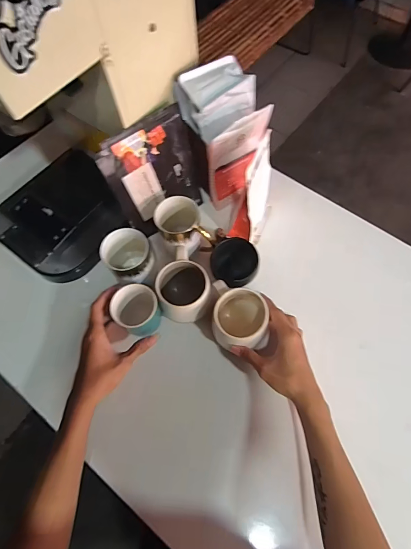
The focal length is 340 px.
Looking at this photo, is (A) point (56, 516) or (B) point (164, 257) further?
(B) point (164, 257)

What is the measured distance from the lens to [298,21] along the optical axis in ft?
5.422

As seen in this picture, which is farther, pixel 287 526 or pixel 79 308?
pixel 79 308

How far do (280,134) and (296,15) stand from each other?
0.603 metres

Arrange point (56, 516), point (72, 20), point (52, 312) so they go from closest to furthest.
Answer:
point (72, 20)
point (56, 516)
point (52, 312)

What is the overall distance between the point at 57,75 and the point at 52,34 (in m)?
0.037

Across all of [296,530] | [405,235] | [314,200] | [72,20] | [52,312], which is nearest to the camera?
[72,20]

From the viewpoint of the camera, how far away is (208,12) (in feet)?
5.120

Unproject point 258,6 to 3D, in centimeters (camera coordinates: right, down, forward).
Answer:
(26.6, -134.3, 157.3)

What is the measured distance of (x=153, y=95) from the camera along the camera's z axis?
471 mm

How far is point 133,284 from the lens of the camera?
1.680 ft

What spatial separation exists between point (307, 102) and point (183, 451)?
2020 mm

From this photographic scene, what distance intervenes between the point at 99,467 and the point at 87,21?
1.742ft

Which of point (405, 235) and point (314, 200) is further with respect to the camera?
point (405, 235)

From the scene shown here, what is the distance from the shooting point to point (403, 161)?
63.22 inches

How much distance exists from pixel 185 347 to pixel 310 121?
1.638 meters

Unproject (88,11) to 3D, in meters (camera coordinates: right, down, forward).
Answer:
(-0.119, -0.267, 0.331)

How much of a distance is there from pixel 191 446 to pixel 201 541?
0.103m

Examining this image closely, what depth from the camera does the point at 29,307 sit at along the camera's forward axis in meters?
0.570

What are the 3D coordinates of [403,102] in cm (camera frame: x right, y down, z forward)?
(109.1, -95.0, 171.7)

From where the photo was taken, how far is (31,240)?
1.937 ft

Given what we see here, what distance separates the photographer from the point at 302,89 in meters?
1.896

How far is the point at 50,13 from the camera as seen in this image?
0.305 meters
